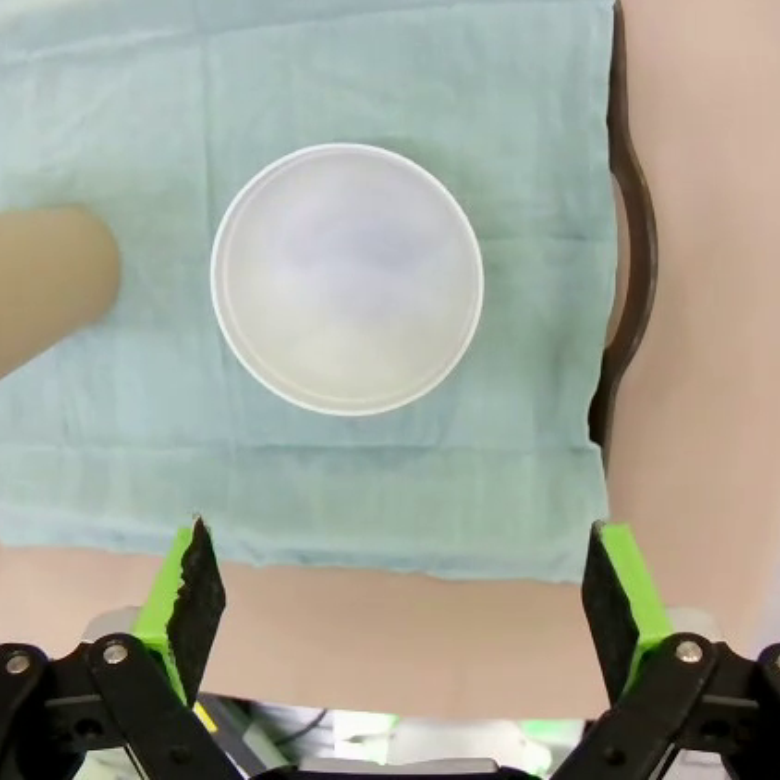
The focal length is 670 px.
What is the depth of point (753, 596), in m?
0.36
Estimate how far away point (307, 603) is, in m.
0.39
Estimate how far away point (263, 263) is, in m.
0.29
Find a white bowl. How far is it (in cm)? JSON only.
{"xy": [344, 254], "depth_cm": 30.8}
